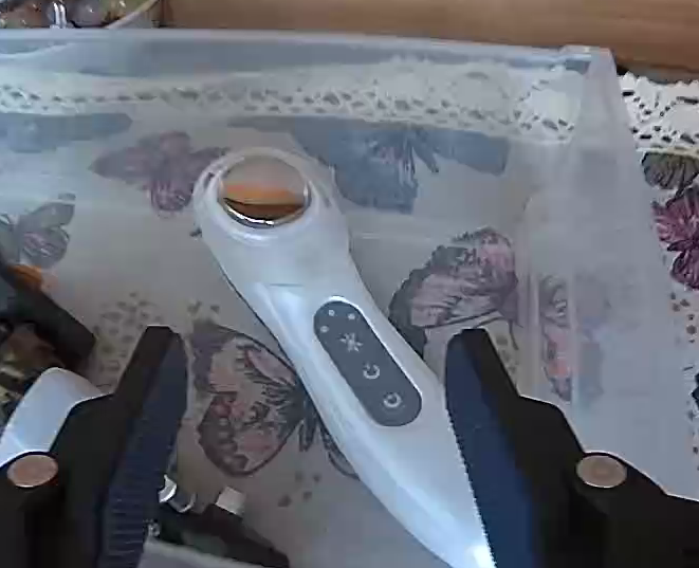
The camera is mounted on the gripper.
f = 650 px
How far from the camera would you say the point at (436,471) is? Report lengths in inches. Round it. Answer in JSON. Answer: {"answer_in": 6}
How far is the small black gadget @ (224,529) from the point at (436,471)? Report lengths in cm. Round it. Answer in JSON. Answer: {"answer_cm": 6}
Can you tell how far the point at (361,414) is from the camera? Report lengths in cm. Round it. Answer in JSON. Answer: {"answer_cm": 17}
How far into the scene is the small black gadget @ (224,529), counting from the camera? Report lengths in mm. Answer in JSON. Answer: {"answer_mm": 164}
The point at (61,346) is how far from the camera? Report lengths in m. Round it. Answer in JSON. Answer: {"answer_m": 0.19}
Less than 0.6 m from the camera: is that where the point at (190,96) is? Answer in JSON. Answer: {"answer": true}
